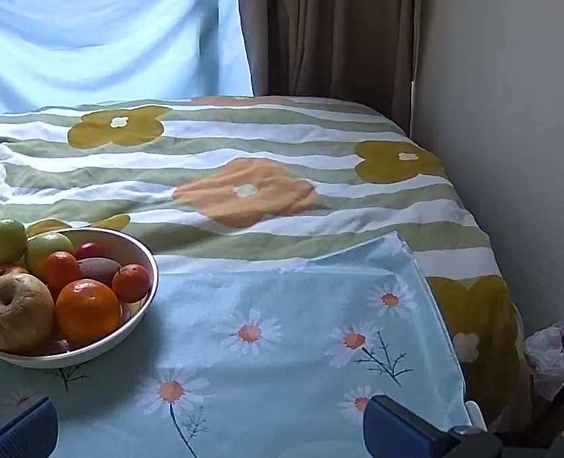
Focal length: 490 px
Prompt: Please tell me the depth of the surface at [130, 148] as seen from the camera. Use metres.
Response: 1.195

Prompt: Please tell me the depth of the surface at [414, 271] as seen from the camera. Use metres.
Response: 0.544

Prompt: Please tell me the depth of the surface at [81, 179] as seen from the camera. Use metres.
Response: 1.076

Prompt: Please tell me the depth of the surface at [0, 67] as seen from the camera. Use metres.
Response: 1.573

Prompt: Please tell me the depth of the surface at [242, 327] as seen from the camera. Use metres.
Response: 0.474

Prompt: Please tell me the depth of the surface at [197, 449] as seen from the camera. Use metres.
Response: 0.358

